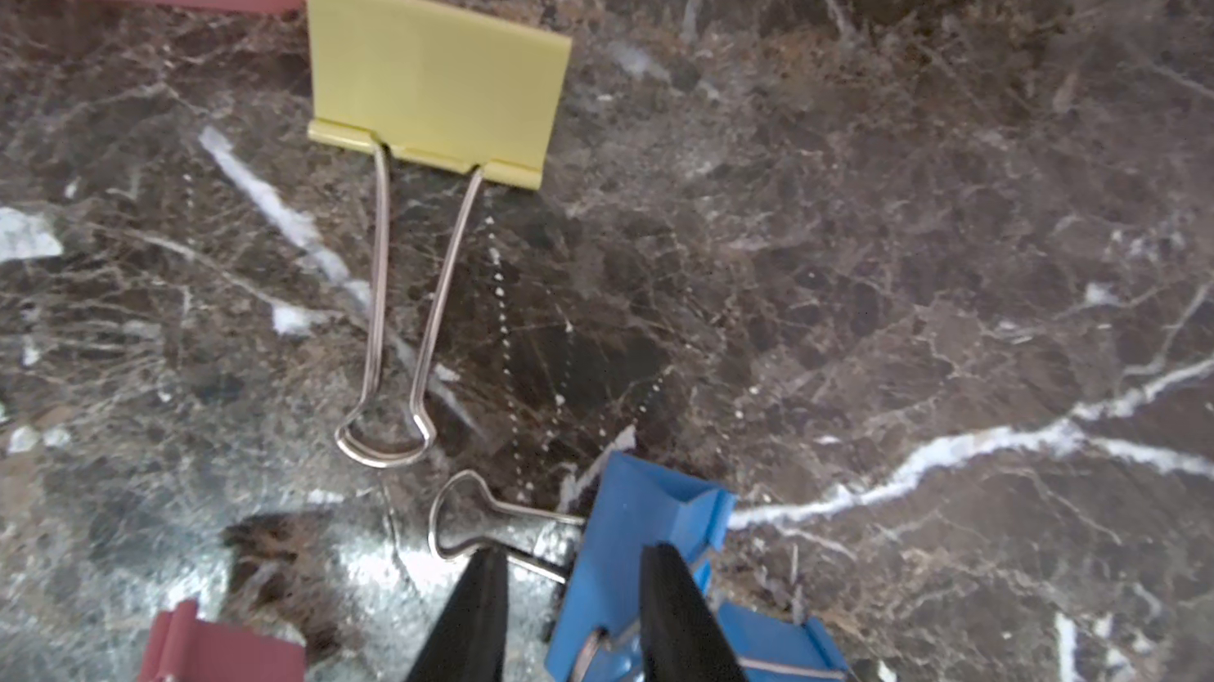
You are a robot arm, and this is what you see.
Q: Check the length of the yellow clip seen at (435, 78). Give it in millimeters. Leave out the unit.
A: 50
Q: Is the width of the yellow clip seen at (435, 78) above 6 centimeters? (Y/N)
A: N
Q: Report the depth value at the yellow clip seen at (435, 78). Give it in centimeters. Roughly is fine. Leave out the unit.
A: 11
